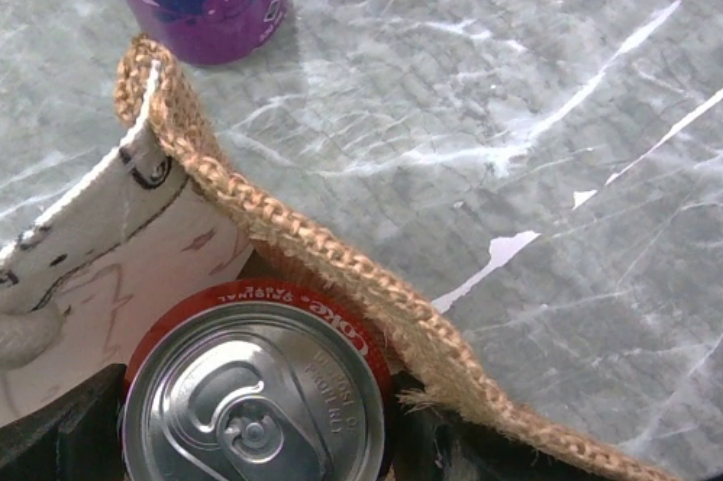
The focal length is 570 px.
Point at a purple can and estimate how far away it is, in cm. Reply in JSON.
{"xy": [212, 15], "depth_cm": 19.5}
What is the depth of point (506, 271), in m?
0.230
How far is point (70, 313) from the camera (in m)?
0.114
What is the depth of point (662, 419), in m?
0.226
